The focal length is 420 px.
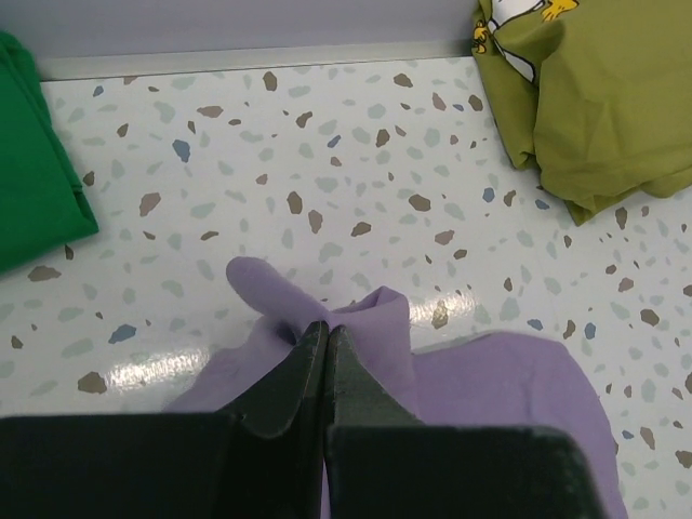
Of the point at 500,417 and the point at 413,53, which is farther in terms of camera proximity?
the point at 413,53

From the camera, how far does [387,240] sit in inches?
14.47

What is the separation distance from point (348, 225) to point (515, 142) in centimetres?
18.0

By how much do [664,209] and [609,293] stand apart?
0.126 m

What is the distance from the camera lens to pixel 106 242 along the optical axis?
0.320 metres

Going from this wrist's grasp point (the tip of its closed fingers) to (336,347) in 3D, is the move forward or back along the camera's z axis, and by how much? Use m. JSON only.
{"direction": "back", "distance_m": 0.034}

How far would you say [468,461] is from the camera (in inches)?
1.25

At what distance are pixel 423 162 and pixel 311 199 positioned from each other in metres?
0.113

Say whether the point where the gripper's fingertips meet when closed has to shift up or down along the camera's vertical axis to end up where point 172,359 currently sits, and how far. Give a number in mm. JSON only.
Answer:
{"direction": "down", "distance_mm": 47}

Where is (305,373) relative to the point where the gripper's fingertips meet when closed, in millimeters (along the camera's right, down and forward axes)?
(-3, 1, -52)

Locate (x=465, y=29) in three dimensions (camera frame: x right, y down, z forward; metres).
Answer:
(0.119, -0.247, 0.442)

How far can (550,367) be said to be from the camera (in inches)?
14.37

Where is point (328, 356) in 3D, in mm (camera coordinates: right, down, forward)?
(-7, 25, 112)

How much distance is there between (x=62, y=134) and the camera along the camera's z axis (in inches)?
13.06

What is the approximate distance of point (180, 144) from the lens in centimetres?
35.0

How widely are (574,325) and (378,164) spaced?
23.3cm

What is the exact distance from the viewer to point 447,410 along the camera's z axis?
13.24 inches

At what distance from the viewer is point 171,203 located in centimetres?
33.6

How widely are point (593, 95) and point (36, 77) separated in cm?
44.5

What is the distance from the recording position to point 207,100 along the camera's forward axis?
1.194 feet

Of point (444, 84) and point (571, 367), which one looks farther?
point (444, 84)

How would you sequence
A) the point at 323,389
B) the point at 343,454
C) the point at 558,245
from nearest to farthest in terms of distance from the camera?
the point at 343,454 < the point at 323,389 < the point at 558,245

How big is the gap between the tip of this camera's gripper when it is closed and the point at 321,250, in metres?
0.209

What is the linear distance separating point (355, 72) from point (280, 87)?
0.243 ft

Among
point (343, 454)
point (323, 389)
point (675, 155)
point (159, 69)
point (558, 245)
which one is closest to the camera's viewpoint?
point (343, 454)

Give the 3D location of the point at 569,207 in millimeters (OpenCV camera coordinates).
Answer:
(213, -55, 413)

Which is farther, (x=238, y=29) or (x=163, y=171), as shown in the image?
(x=238, y=29)
